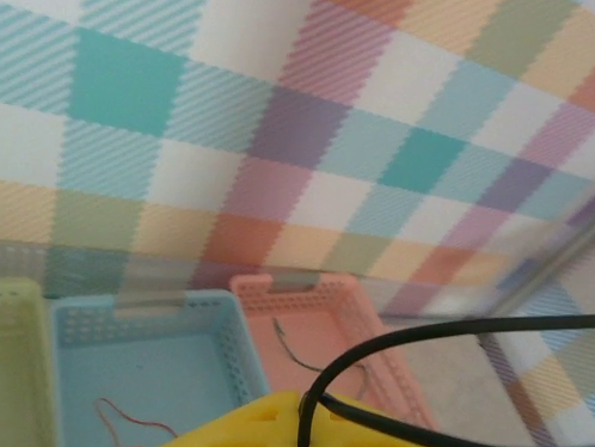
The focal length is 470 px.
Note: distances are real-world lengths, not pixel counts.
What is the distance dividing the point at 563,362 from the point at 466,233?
0.310 meters

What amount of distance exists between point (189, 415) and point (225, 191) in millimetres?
261

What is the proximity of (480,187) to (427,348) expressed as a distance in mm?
304

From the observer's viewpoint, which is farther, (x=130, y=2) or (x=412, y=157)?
(x=412, y=157)

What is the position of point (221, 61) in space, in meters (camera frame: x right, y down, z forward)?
(-0.068, -0.145, 0.426)

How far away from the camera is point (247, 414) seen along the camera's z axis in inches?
3.11

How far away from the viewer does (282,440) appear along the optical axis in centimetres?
7.0

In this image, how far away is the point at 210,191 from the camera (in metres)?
0.533

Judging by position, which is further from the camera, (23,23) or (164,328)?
(164,328)

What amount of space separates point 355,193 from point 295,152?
0.362ft

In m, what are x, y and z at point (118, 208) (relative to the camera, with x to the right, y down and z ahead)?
(-0.196, -0.016, 0.516)

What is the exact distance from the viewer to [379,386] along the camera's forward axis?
2.133 feet

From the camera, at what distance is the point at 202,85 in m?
0.439

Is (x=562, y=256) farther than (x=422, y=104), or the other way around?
(x=562, y=256)

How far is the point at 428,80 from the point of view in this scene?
0.497 m

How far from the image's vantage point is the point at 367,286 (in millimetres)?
753

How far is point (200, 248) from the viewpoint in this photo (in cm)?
59.4

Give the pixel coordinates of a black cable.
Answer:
(439, 331)
